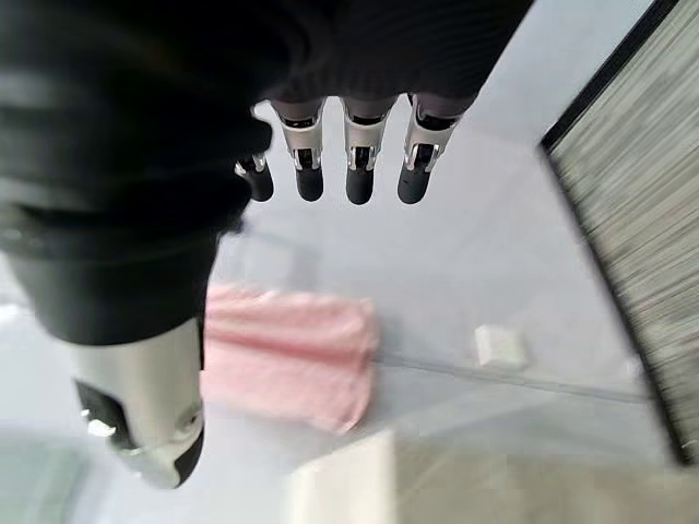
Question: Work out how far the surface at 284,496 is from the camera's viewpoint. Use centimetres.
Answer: I'd estimate 54.0 cm.

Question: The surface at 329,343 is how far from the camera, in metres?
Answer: I'd say 0.612 m.

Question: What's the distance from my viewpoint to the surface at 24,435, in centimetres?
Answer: 52.4 cm or so.

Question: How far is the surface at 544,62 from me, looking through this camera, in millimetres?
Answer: Roughly 978 mm from the viewpoint.

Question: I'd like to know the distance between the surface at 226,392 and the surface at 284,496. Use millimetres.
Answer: 184 mm

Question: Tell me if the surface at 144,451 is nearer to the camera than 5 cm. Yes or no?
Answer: No.

